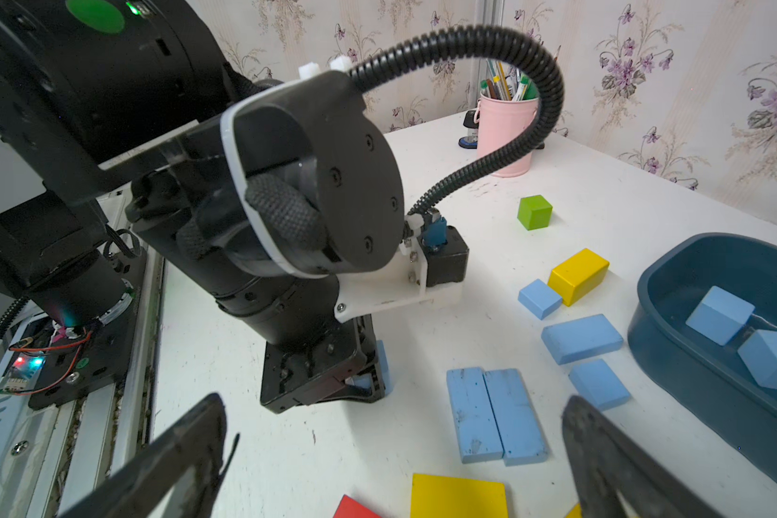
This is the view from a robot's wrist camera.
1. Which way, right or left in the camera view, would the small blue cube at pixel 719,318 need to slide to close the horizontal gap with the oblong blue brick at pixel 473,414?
left
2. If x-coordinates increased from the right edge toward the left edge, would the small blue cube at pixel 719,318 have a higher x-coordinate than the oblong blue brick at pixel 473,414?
no
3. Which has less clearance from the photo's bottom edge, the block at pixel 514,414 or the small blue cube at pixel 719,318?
the block
